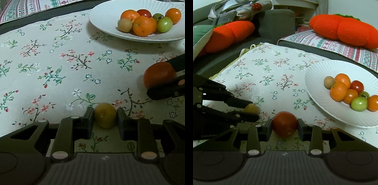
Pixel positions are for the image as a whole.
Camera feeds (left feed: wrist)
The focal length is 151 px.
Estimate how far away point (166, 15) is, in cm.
26.6
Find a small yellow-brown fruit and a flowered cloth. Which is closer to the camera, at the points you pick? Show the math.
Small yellow-brown fruit: pixel (105, 118), depth ≈ 14.5 cm
Flowered cloth: pixel (38, 63), depth ≈ 23.3 cm
Compare the depths: 14.5 < 23.3
Closer to the camera: small yellow-brown fruit
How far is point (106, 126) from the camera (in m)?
0.146
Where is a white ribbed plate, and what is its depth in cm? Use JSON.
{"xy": [103, 19], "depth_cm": 28.4}
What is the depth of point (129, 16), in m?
0.262
